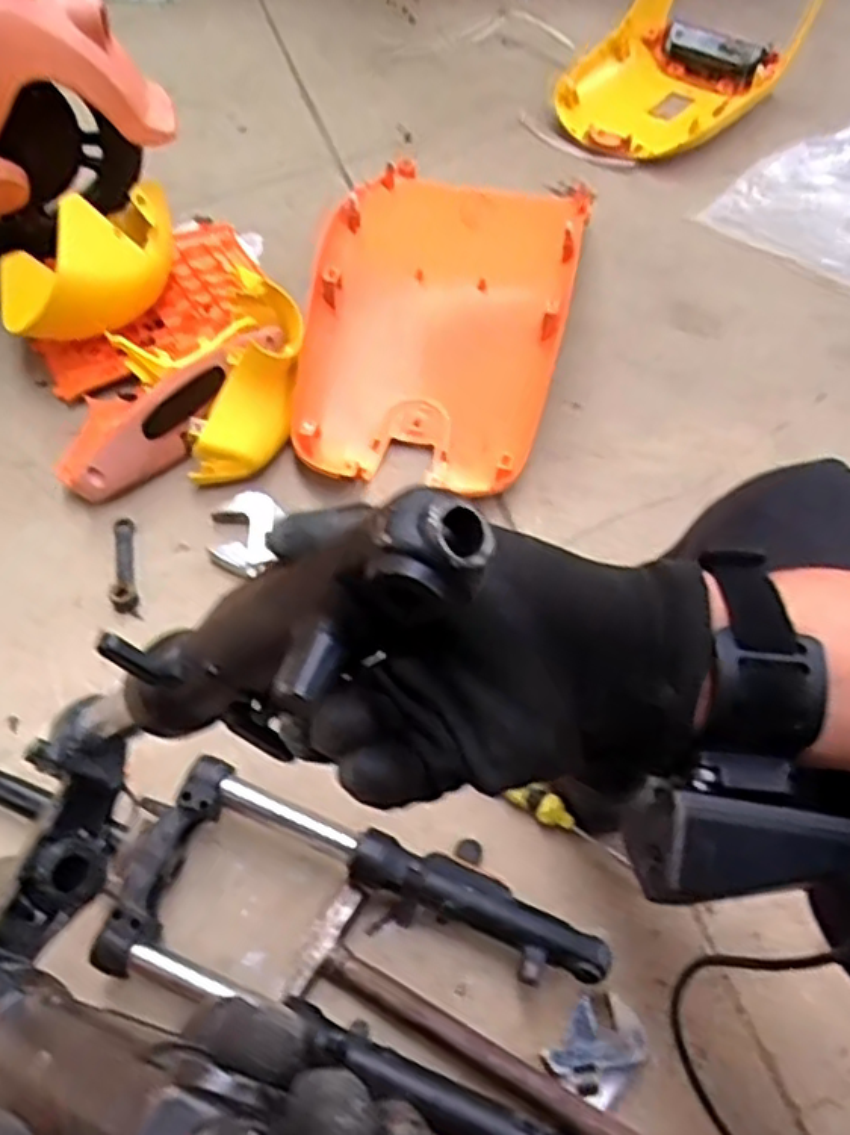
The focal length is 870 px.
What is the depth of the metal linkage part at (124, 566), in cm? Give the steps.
Edge pixels: (124, 517), (124, 614)
True size ≈ 10.4 cm
Apparent size = 614 − 517 = 97 px
Depth = focal length × true size ÷ apparent size = 870 × 10.4 ÷ 97 = 93.3 cm
